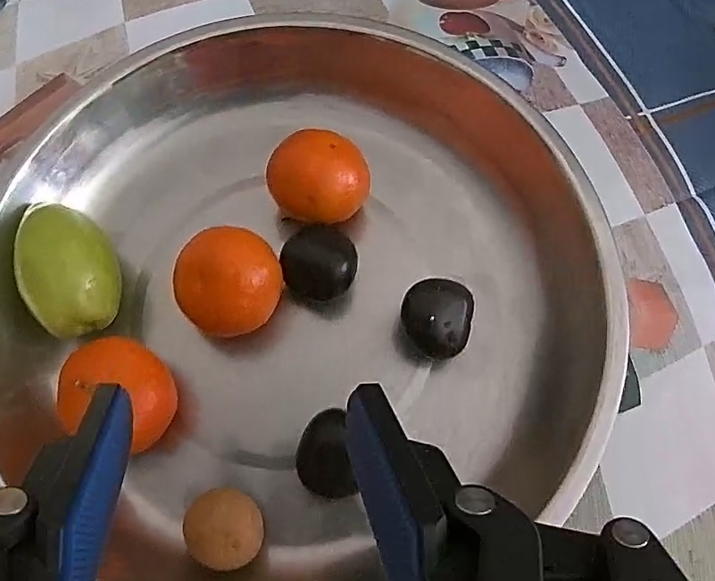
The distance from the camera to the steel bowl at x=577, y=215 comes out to 182 millimeters.
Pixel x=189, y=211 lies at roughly 209 millimeters from the camera.
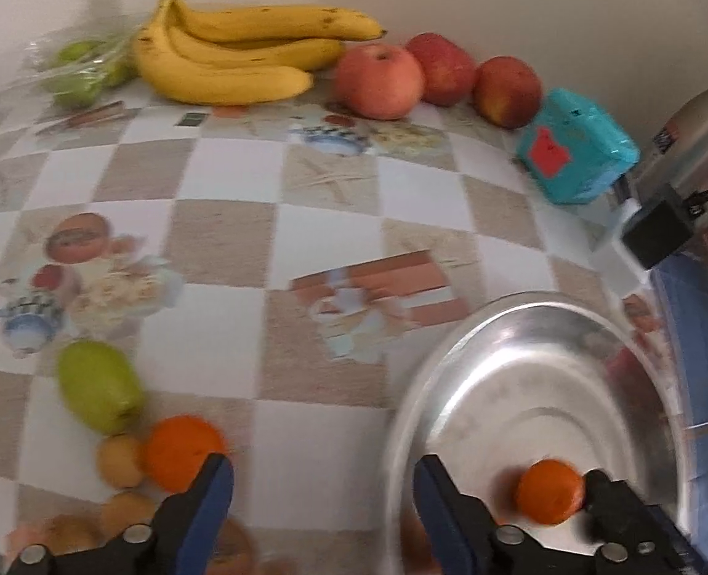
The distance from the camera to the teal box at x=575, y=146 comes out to 258 millimeters.
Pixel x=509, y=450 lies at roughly 185 millimeters from the camera.
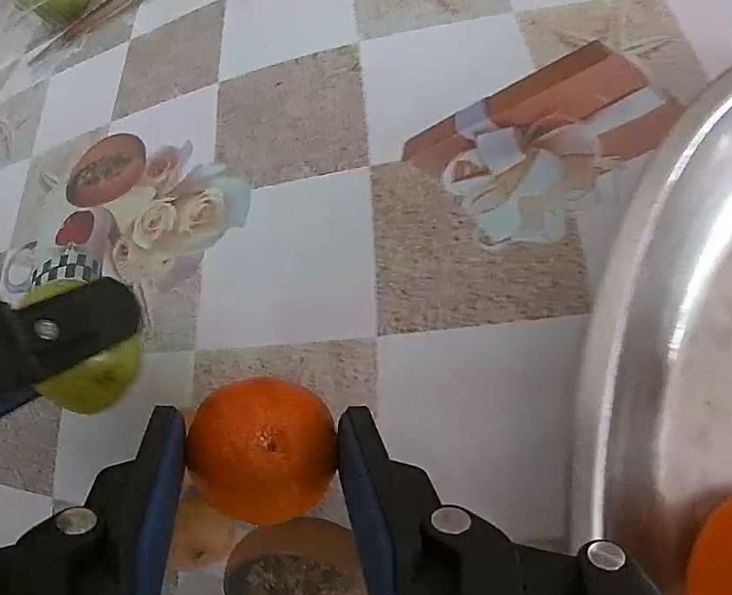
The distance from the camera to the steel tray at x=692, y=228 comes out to 127 millimeters.
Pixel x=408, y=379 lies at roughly 156 millimeters from the camera.
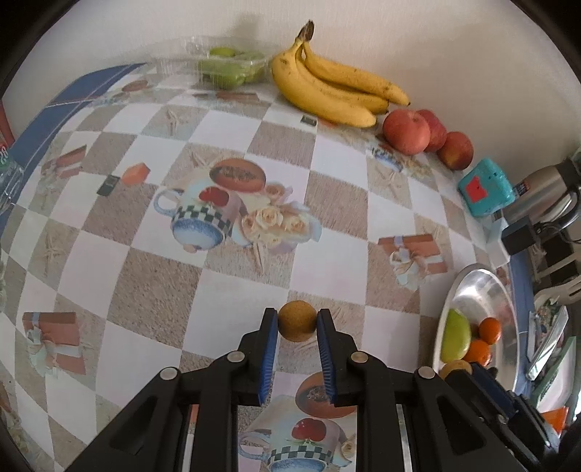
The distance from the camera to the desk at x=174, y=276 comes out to 145 millimeters.
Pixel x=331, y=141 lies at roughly 239 millimeters from the camera.
